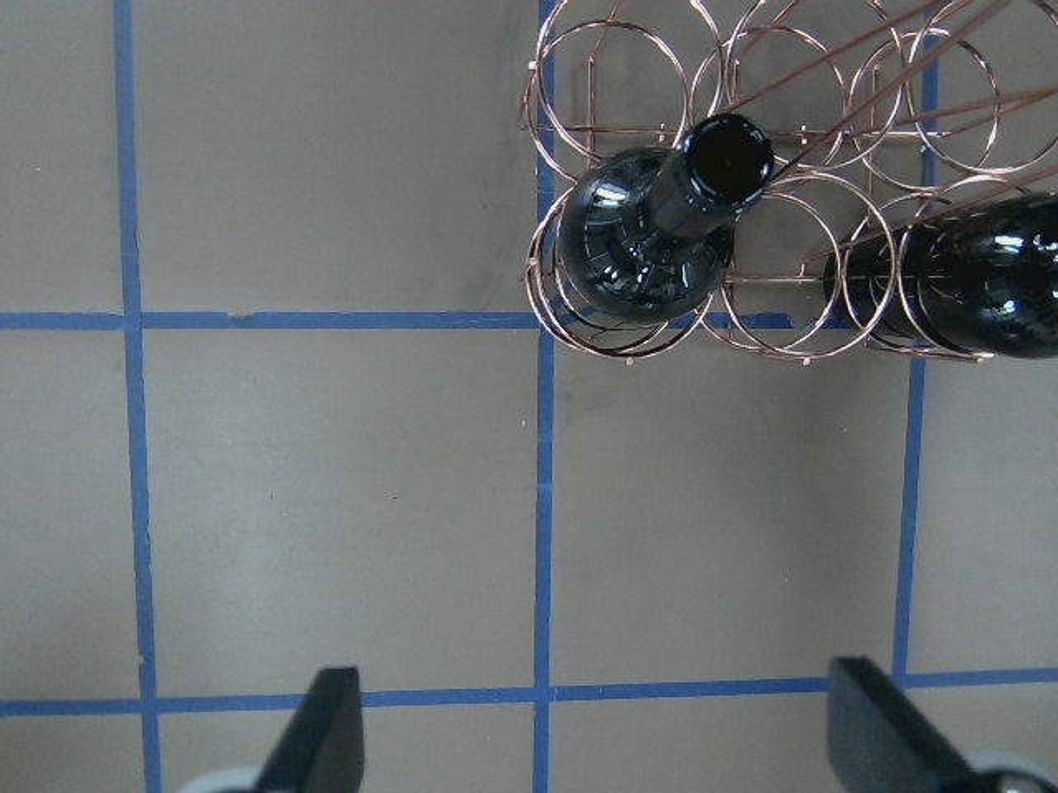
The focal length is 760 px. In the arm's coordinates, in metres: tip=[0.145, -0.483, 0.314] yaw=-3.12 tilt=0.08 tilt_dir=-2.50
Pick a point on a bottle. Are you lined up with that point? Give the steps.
Bottle: at (648, 218)
Going straight down, the gripper lands at: (522, 466)
Error right in the picture ~ 0.037 m
Error up in the picture ~ 0.115 m
Picture right, in the arm's axes = (cos(yaw), sin(yaw)) = (cos(-3.12), sin(-3.12)) = (-1.000, -0.022)
Picture up, in the arm's axes = (-sin(yaw), cos(yaw)) = (0.022, -1.000)
Move = error right * picture right + error up * picture up = 0.037 * (-1.000, -0.022) + 0.115 * (0.022, -1.000) = (-0.034, -0.116) m
Target = tip + move = (0.145, -0.483) + (-0.034, -0.116) = (0.111, -0.599) m
Distance to move = sqrt((-0.034)**2 + (-0.116)**2) = 0.121 m
Lined up (within 0.02 m)? 0.121 >= 0.02, so no
